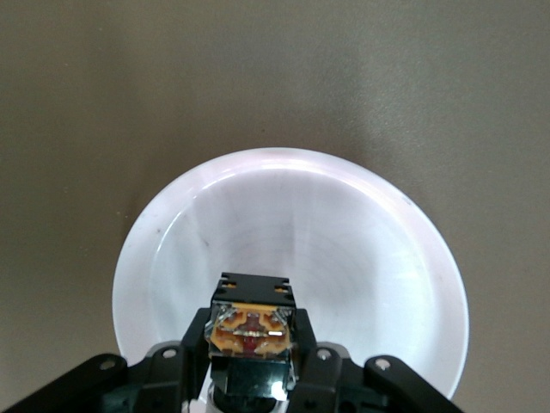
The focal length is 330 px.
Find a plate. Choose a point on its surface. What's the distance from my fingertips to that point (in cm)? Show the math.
Where the fingertips would meet: pixel (255, 329), depth: about 16.4 cm
Plate: pixel (308, 217), depth: about 17.4 cm
Ahead = object depth - fingertip depth = 17.4 - 16.4 = 1.0 cm
Right of the fingertips: about 2.7 cm
Down from the fingertips: about -5.5 cm
Distance = sqrt(ahead^2 + right^2 + down^2) = sqrt(1.0^2 + 2.7^2 + (-5.5)^2) = 6.2 cm
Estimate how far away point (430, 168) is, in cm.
16.7
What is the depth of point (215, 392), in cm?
13.3
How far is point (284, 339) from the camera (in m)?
0.132
